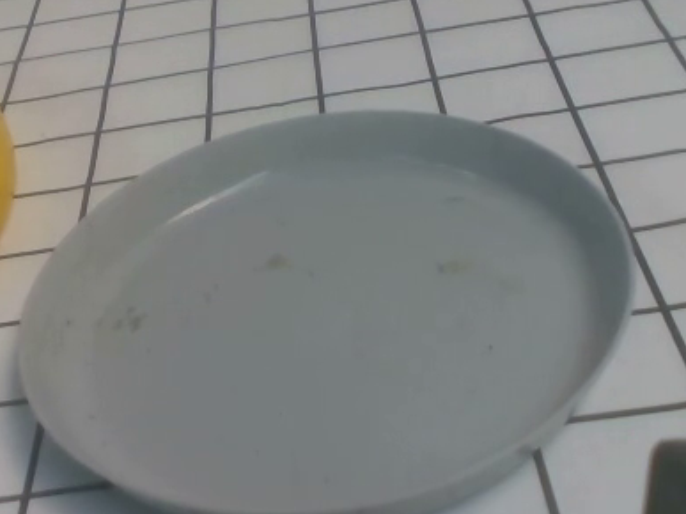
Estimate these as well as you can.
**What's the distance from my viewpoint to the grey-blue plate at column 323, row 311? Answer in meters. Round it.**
0.36 m

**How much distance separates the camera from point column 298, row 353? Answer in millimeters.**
342 mm

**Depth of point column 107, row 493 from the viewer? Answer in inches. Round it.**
12 in

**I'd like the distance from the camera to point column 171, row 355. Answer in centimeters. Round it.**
35 cm

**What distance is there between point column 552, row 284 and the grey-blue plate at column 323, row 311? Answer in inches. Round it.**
3 in

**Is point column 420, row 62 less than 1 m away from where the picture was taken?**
Yes

